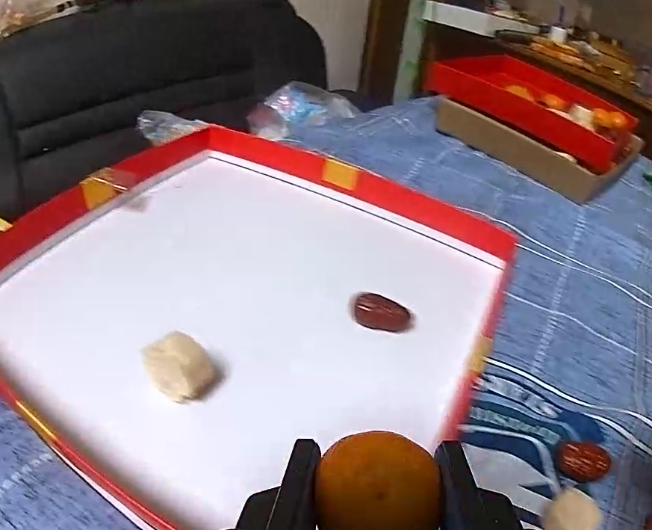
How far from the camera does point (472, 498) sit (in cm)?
8.6

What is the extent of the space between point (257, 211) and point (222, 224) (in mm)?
29

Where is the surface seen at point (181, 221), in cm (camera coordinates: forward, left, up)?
(30.0, 9.7, 3.1)

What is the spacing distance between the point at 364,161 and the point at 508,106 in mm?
197

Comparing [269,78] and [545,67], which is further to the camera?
[269,78]

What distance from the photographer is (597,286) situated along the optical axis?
30.8 cm

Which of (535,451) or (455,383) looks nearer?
(535,451)

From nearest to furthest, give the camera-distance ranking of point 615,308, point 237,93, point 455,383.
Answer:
point 455,383
point 615,308
point 237,93

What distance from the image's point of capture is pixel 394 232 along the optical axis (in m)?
0.321

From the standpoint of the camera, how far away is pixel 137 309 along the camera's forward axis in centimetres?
23.0

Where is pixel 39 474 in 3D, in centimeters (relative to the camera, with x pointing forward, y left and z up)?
(14.9, 12.1, -7.9)

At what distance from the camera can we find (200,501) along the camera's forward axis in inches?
6.07

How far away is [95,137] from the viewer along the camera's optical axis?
949 mm

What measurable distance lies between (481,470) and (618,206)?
1.333 ft

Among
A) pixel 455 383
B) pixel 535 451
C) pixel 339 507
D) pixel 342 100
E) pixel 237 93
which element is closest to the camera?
pixel 339 507

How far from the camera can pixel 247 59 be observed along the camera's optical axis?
45.34 inches

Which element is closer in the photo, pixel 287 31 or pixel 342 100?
pixel 342 100

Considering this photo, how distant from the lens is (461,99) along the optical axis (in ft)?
1.667

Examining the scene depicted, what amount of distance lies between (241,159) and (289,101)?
0.675m

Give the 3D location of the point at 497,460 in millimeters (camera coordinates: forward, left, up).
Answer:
(181, -76, -86)

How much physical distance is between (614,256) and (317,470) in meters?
0.348

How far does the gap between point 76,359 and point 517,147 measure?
45.1cm

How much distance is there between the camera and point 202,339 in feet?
0.721
